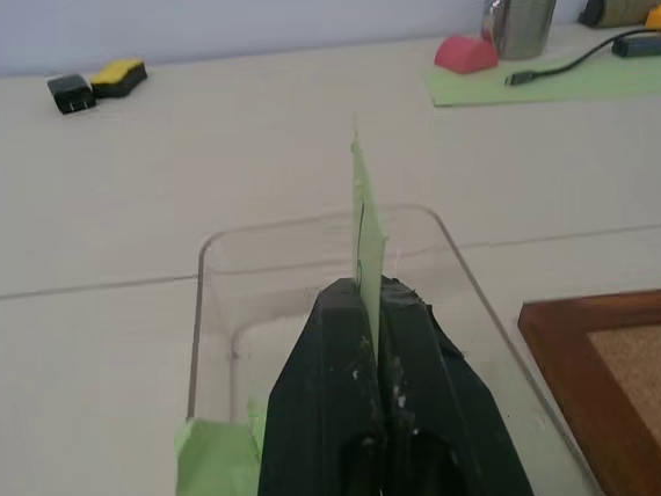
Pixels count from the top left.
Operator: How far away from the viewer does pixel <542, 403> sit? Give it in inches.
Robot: 7.0 inches
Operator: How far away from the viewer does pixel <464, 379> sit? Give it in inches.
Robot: 2.6 inches
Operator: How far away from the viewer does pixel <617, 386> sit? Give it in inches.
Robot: 6.9 inches
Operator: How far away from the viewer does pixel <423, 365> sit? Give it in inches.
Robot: 2.5 inches
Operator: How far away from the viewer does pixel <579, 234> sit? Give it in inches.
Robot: 10.2 inches
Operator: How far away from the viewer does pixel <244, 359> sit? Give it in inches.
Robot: 8.1 inches
